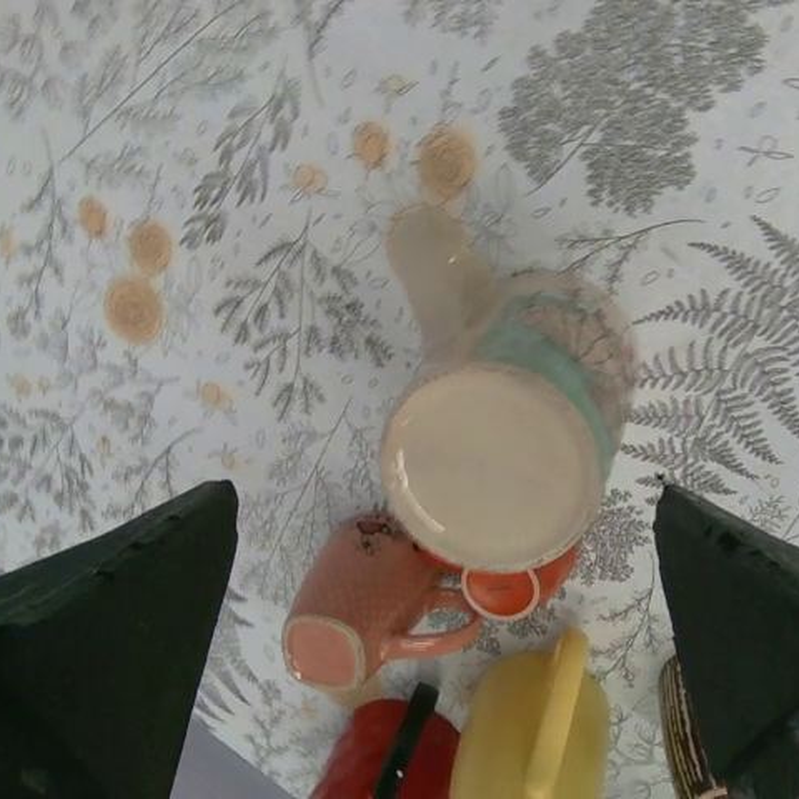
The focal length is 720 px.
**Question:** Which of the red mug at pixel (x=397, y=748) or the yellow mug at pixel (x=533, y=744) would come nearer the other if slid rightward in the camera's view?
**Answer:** the red mug

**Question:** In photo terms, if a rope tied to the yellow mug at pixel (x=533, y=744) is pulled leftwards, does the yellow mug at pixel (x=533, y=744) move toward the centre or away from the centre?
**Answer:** toward the centre

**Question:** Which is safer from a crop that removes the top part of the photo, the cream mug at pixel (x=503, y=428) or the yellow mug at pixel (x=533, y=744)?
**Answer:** the yellow mug

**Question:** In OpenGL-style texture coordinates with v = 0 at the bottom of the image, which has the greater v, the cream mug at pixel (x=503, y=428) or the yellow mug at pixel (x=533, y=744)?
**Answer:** the cream mug

